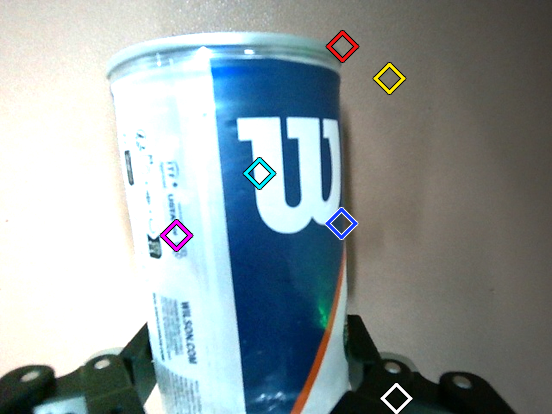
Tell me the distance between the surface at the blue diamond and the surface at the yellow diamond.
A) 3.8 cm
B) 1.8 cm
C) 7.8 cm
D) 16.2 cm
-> C) 7.8 cm
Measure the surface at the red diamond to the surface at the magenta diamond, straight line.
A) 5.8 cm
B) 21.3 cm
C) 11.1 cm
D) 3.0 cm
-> C) 11.1 cm
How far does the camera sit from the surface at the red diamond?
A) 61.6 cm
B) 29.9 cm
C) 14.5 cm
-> C) 14.5 cm
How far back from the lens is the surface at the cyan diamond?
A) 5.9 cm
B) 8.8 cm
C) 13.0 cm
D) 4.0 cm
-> B) 8.8 cm
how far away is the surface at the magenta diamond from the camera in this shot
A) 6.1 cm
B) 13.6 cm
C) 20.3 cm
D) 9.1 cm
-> D) 9.1 cm
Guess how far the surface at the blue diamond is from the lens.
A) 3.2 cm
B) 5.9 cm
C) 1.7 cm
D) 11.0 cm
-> D) 11.0 cm
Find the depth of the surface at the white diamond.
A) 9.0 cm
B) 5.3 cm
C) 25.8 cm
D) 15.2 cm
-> A) 9.0 cm
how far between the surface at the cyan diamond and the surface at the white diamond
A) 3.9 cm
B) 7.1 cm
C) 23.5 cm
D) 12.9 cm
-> B) 7.1 cm
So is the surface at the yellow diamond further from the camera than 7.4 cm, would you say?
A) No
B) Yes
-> B) Yes
